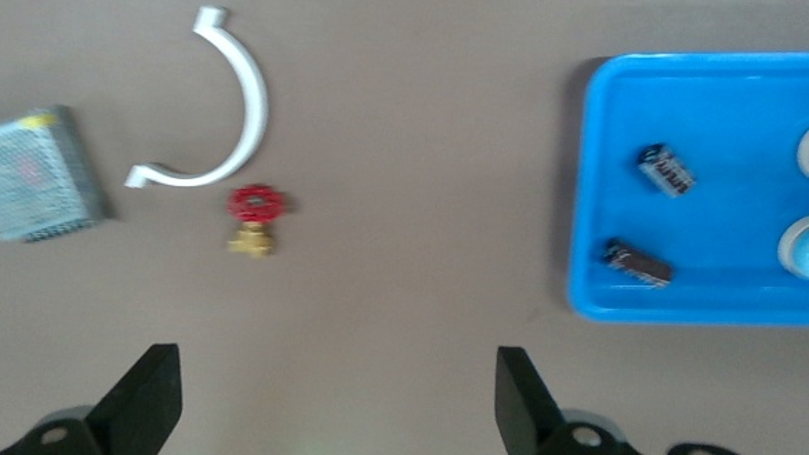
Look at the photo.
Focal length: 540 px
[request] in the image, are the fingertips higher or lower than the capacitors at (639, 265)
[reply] In the image, the fingertips appear lower than the capacitors at (639, 265).
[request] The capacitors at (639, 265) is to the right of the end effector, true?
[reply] yes
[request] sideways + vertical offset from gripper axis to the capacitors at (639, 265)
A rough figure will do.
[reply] The gripper should go 0.27 meters to the right and 0.06 meters down.
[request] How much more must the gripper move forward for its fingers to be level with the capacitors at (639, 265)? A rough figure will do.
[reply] 0.35 meters in the pointing direction.
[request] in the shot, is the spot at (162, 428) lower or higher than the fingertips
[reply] In the shot, the spot at (162, 428) appears lower than the fingertips.
